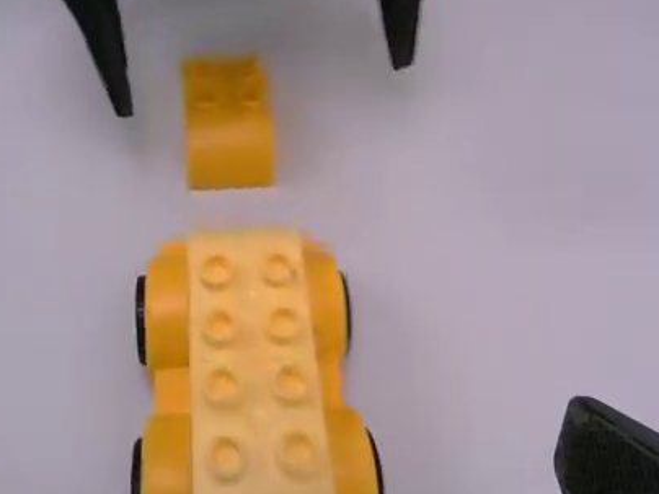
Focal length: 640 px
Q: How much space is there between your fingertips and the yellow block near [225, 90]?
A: Approx. 160mm.
